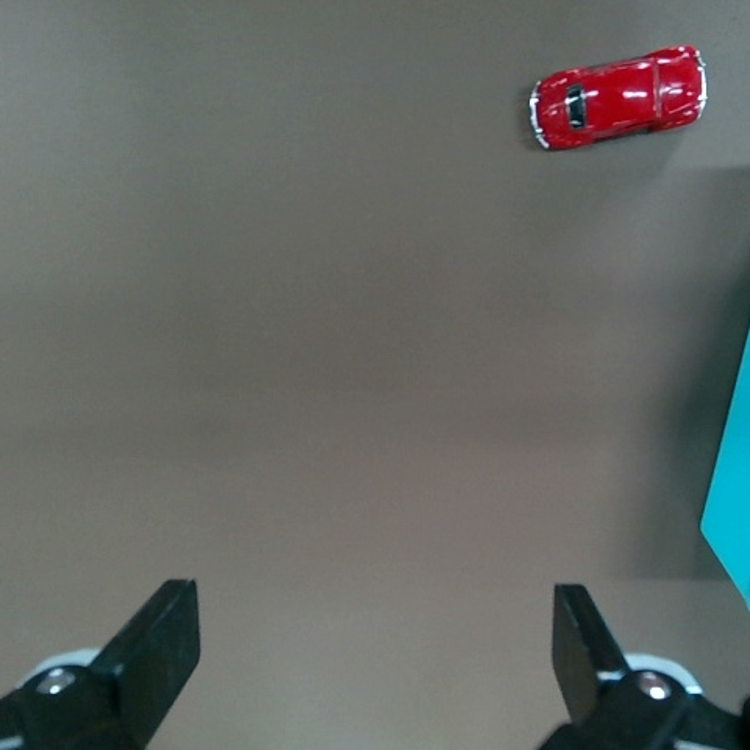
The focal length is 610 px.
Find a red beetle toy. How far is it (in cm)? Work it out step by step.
Position in the image: (617, 96)
Endpoints: (531, 118), (705, 80)
Span in the image = √((705 - 531)² + (118 - 80)²) = 178 px
True span ≈ 11.0 cm
Depth = focal length × true span / span in the image = 610 × 11.0 / 178 = 37.7 cm
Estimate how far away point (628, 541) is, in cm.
50.5
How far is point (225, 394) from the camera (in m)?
0.447
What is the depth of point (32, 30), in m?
0.366
